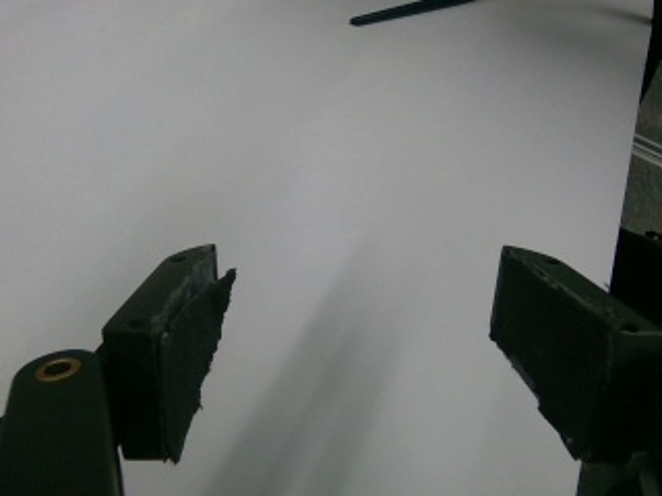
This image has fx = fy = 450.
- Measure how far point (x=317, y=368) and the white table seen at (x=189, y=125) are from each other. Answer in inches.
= 5.4
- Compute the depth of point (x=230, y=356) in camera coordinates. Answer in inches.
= 6.8
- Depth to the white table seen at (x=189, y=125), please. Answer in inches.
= 8.9
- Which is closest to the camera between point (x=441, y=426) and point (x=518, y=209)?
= point (x=441, y=426)
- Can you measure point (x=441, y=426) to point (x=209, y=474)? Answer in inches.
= 3.4
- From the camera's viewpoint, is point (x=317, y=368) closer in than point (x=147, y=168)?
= Yes
